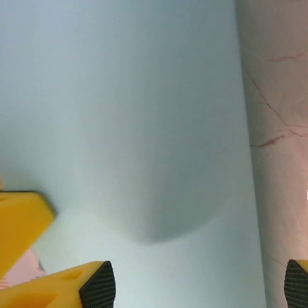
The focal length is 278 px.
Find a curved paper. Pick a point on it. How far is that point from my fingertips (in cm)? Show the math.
Where the fingertips would meet: pixel (199, 274), depth: about 9.3 cm
Curved paper: pixel (135, 141), depth: about 11.6 cm
Forward = object depth - fingertip depth = 11.6 - 9.3 = 2.3 cm
Right of the fingertips: about -2.6 cm
Down from the fingertips: about -4.7 cm
Distance = sqrt(forward^2 + right^2 + down^2) = sqrt(2.3^2 + (-2.6)^2 + (-4.7)^2) = 5.8 cm
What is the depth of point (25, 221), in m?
0.114
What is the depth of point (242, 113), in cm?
11.2
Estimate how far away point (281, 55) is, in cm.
9.6
